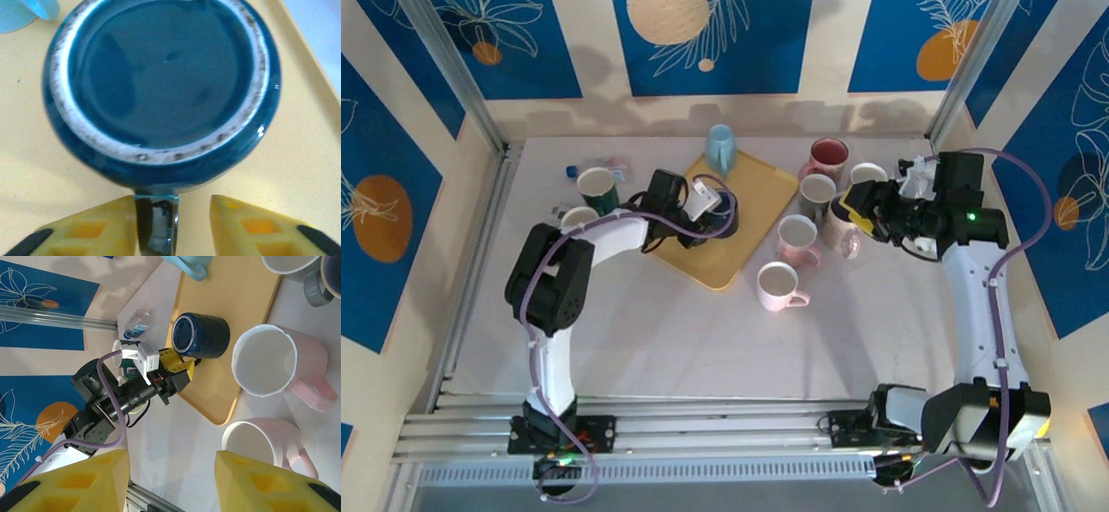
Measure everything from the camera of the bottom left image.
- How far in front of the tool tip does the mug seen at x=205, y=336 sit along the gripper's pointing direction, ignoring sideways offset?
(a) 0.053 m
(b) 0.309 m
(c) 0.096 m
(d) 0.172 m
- (b) 0.309 m
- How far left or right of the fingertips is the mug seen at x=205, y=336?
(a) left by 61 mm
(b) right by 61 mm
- (b) right by 61 mm
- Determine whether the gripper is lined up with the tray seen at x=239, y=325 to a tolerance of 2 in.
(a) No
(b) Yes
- (a) No
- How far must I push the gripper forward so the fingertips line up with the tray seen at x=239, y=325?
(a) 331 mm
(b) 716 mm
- (a) 331 mm
